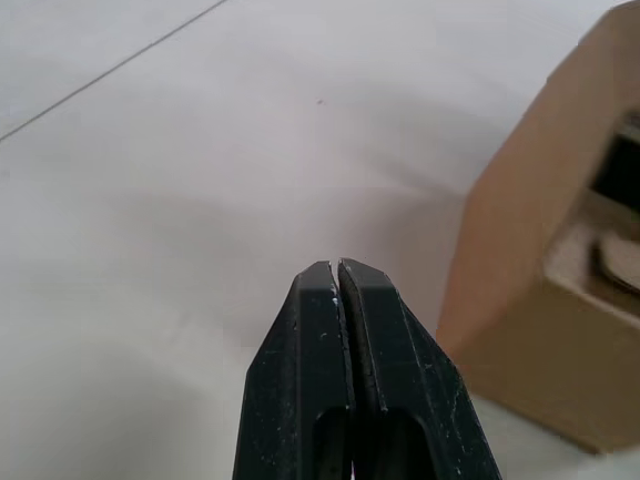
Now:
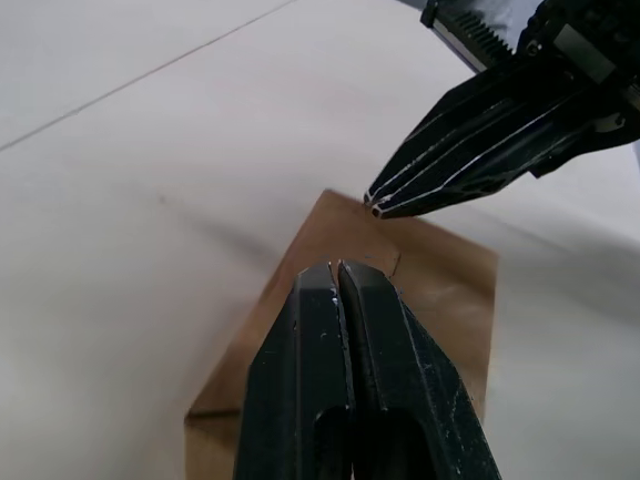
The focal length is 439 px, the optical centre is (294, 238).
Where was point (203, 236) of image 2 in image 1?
[372, 130]
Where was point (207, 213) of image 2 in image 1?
[368, 108]
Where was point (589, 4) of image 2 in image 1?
out of view
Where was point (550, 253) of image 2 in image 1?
out of view
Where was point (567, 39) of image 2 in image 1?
out of view
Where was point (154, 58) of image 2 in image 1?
out of view
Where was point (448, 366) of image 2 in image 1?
on the gripper
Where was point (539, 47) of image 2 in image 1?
out of view
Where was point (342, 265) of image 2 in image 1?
on the gripper
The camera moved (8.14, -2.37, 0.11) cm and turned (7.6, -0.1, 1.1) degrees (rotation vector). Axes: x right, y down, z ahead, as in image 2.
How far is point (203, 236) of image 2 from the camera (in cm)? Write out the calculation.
Same point in image 1: (372, 130)
Lens distortion: small
Corrected for the turn = (372, 130) rotated by (-7.6, 0.1, -1.1) degrees = (369, 189)
Parallax in x = 369 − 203 = 166 px
Pixels from centre = 369 − 294 = 75 px
Depth = (focal length × move right − pixels from centre × move ahead) ÷ parallax = (439 × 8.14 − 75 × 0.11) ÷ 166 = (3573.46 − 8.25) ÷ 166 = 3565.21 ÷ 166 = 21.5 cm
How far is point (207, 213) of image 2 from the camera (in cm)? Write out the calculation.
Same point in image 1: (368, 108)
Lens distortion: small
Corrected for the turn = (368, 108) rotated by (-7.6, 0.1, -1.1) degrees = (365, 168)
Parallax in x = 365 − 207 = 158 px
Pixels from centre = 365 − 294 = 71 px
Depth = (focal length × move right − pixels from centre × move ahead) ÷ parallax = (439 × 8.14 − 71 × 0.11) ÷ 158 = (3573.46 − 7.81) ÷ 158 = 3565.65 ÷ 158 = 22.6 cm
